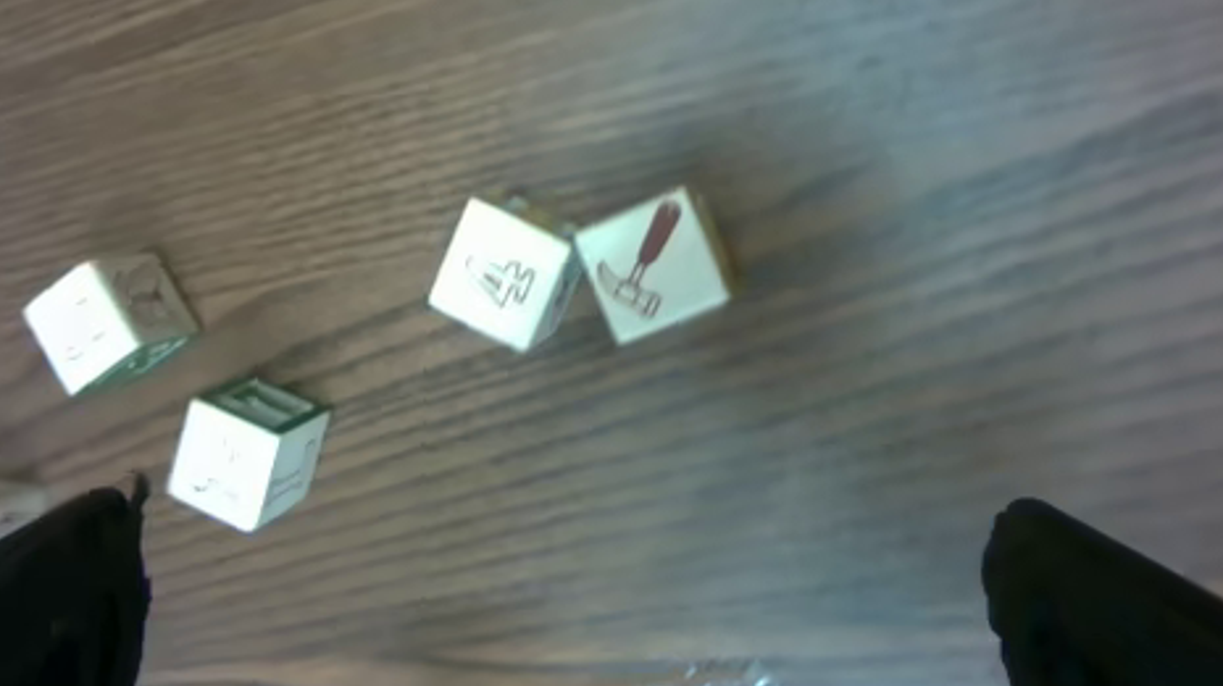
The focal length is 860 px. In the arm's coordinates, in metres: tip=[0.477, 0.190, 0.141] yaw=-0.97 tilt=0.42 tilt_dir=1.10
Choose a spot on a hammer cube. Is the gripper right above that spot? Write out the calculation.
Hammer cube: pixel (650, 258)
Going straight down, the gripper lands at: (699, 324)
Offset right in the picture ≈ -0.009 m
Offset up in the picture ≈ 0.021 m
Picture right, in the arm's axes = (cos(yaw), sin(yaw)) = (cos(-0.97), sin(-0.97)) = (0.565, -0.825)
Picture up, in the arm's axes = (-sin(yaw), cos(yaw)) = (0.825, 0.565)
Move = offset right × picture right + offset up × picture up = -0.009 × (0.565, -0.825) + 0.021 × (0.825, 0.565) = (0.012, 0.019) m
Goal = tip + move = (0.477, 0.190) + (0.012, 0.019) = (0.489, 0.209) m
Length of the move = √(0.012² + 0.019²) = 0.022 m
Lined up (within 0.02 m)? 0.022 ≥ 0.02, so no
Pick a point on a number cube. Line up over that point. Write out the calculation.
Number cube: pixel (508, 272)
Going straight down, the gripper lands at: (699, 324)
Offset right in the picture ≈ -0.046 m
Offset up in the picture ≈ 0.017 m
Picture right, in the arm's axes = (cos(yaw), sin(yaw)) = (cos(-0.97), sin(-0.97)) = (0.565, -0.825)
Picture up, in the arm's axes = (-sin(yaw), cos(yaw)) = (0.825, 0.565)
Move = offset right × picture right + offset up × picture up = -0.046 × (0.565, -0.825) + 0.017 × (0.825, 0.565) = (-0.012, 0.048) m
Goal = tip + move = (0.477, 0.190) + (-0.012, 0.048) = (0.465, 0.238) m
Length of the move = √((-0.012)² + 0.048²) = 0.049 m
Lined up to begin with (within 0.02 m)? 0.049 ≥ 0.02, so no
